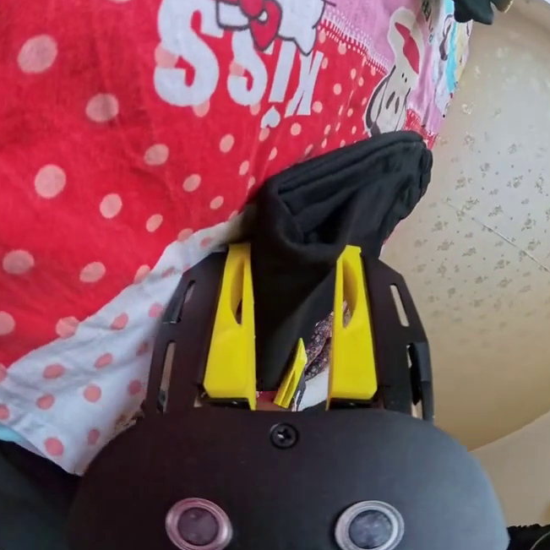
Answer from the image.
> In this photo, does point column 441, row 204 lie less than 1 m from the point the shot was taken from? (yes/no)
No.
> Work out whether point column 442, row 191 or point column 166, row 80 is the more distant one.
Point column 442, row 191.
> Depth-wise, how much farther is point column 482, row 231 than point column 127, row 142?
About 1.26 m.
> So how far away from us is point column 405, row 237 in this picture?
About 1.76 m.
